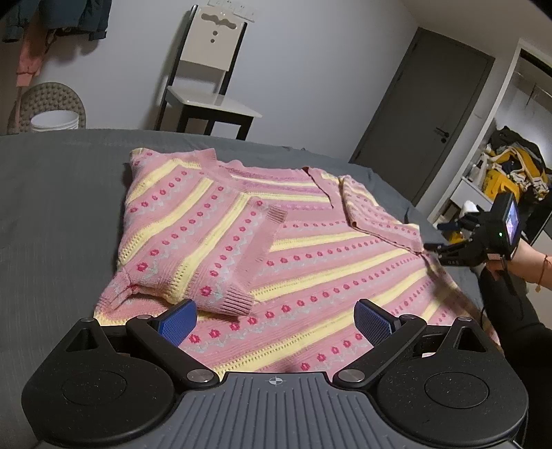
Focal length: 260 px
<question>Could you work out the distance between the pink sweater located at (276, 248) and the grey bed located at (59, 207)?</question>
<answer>8.6in</answer>
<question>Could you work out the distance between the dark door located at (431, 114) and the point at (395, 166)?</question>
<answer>25.3in</answer>
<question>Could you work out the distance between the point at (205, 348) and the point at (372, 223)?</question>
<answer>12.8in</answer>
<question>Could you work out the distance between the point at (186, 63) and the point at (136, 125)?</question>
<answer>18.1in</answer>
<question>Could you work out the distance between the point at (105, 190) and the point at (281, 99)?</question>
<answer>70.3in</answer>
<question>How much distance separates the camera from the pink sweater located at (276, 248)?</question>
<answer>10.0in</answer>
